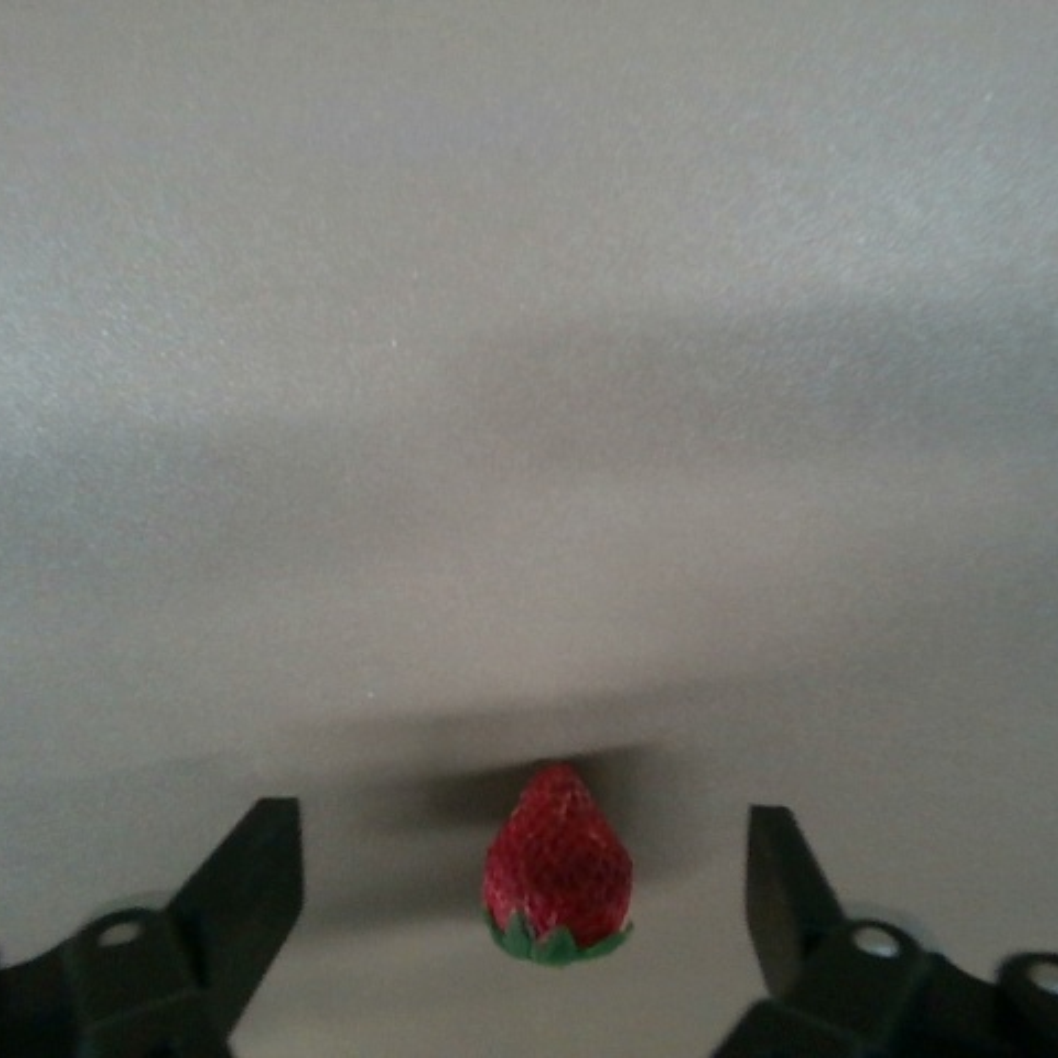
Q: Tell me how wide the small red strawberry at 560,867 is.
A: Just about 3.0 centimeters.
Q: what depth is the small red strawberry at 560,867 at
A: 16.1 centimeters, roughly.
